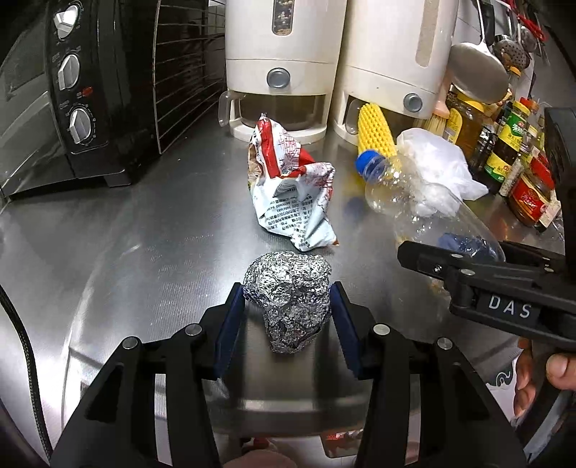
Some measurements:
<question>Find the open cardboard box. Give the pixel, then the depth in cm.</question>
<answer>can't see any open cardboard box</answer>
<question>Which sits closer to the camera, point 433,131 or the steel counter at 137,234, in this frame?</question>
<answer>steel counter at 137,234</answer>
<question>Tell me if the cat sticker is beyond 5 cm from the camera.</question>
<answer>cat sticker not found</answer>
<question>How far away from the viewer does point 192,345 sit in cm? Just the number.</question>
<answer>6.5</answer>
